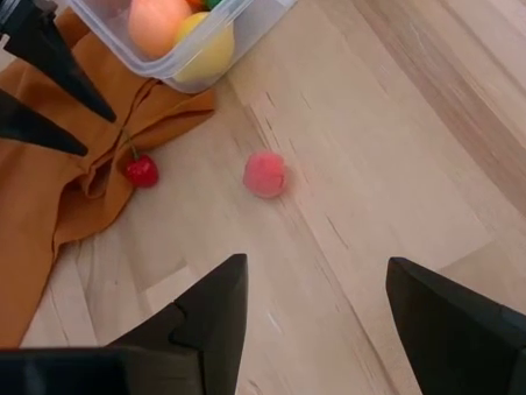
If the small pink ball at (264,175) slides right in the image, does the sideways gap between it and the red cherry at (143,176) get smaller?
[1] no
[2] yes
1
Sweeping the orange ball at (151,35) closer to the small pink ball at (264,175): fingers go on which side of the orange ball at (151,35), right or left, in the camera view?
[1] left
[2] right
1
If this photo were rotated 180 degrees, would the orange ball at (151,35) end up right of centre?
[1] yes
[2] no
1
